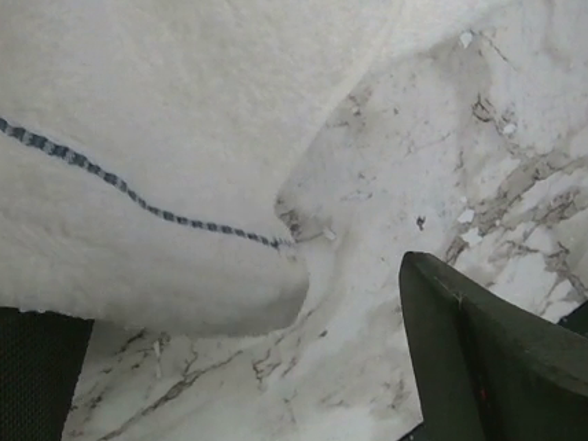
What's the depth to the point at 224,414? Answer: The point at 224,414 sits about 19.2cm away.
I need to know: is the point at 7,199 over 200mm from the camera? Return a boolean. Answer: false
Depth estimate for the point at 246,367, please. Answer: Approximately 19.1cm.
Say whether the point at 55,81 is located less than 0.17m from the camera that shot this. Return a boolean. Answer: true
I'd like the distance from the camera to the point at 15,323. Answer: The point at 15,323 sits about 10.3cm away.
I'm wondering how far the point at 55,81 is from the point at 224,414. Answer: They're about 12.3cm apart.
